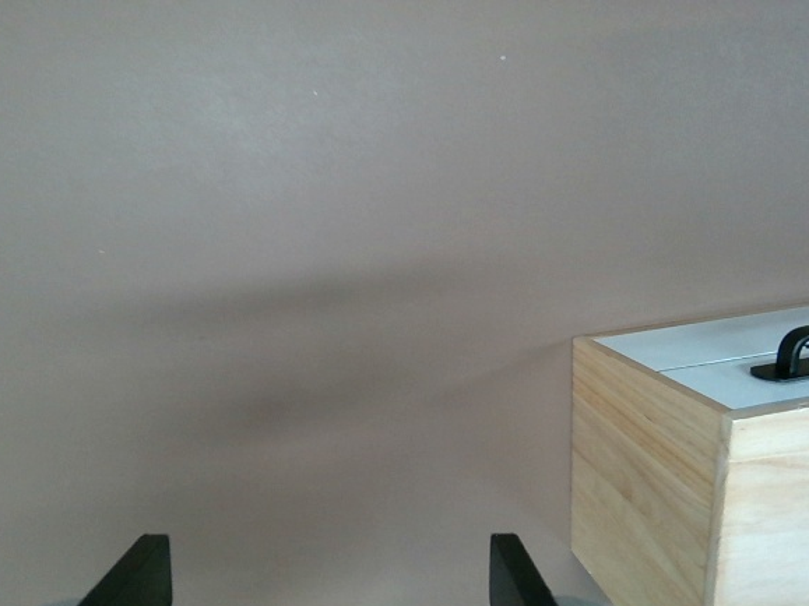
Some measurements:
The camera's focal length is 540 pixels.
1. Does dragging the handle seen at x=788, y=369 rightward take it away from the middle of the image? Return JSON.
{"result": "yes"}
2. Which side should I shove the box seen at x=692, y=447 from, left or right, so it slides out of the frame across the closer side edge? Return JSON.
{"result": "left"}
